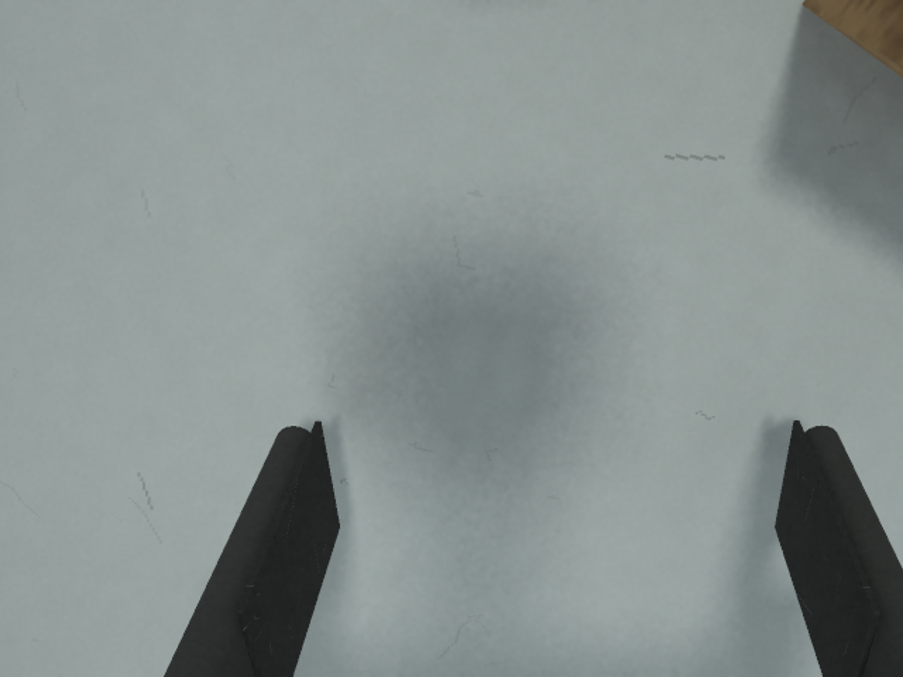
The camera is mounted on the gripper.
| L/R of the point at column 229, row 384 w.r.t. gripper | left |
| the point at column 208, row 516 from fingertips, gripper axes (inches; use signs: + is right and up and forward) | -2.3, -0.7, 0.4 |
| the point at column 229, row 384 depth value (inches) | 5.0 |
